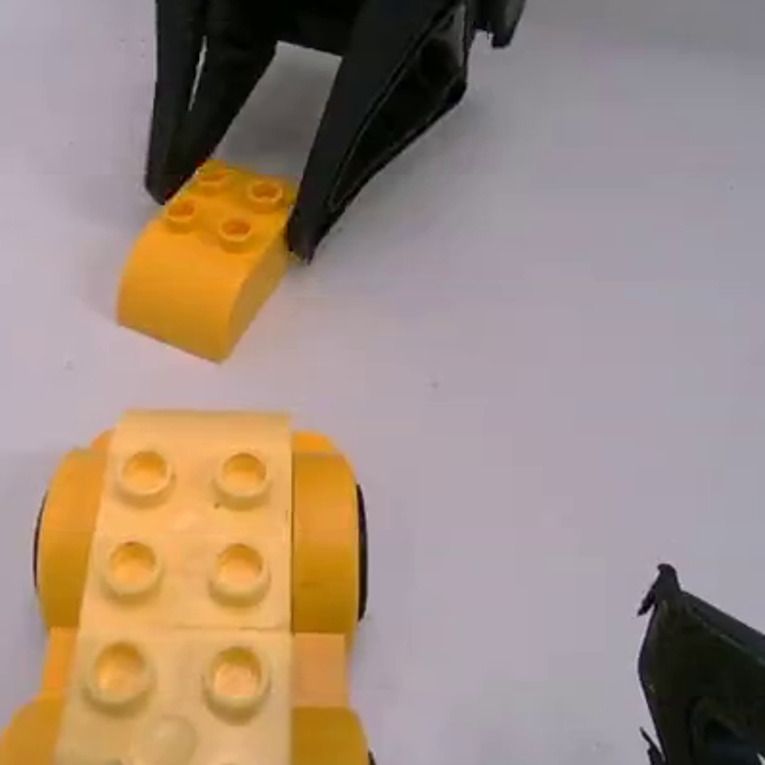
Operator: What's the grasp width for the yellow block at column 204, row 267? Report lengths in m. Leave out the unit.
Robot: 0.037
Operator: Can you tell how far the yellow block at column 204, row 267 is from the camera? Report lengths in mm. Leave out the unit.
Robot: 186
